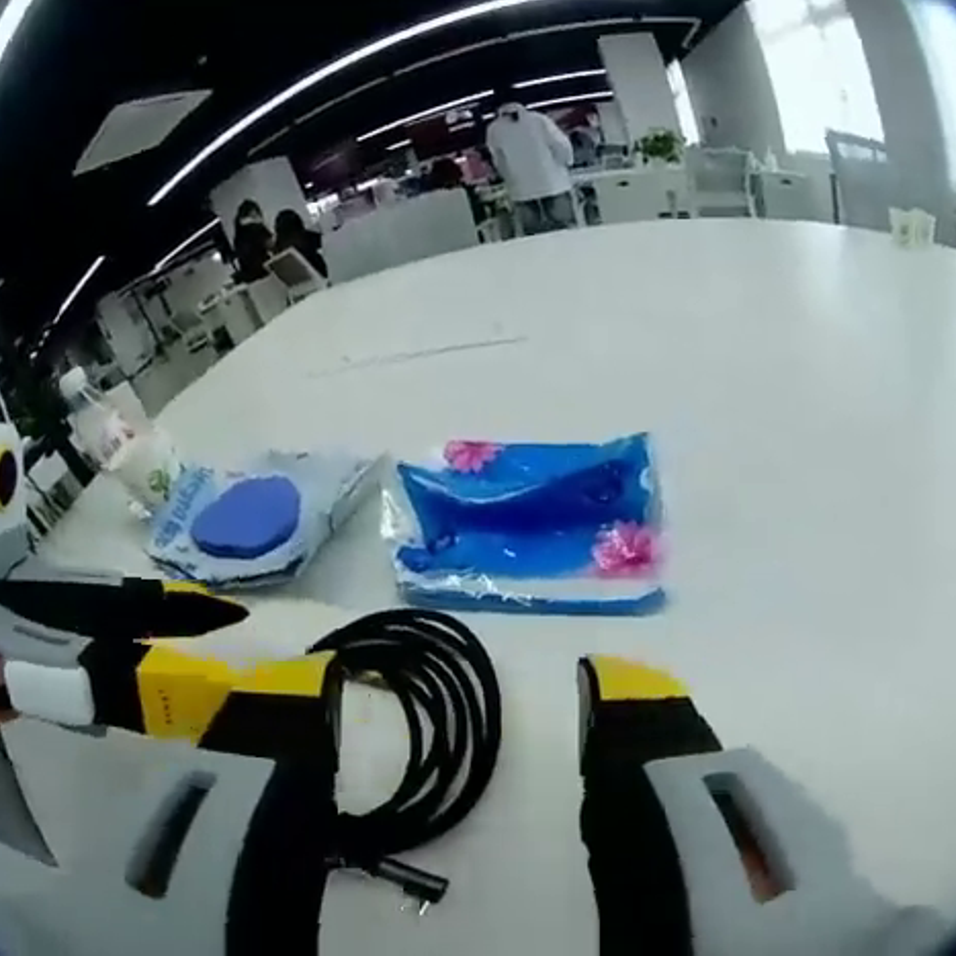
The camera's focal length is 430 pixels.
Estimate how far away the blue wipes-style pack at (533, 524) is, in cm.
21.1
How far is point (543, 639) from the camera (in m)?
0.17
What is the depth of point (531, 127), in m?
1.87
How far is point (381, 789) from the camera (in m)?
0.13
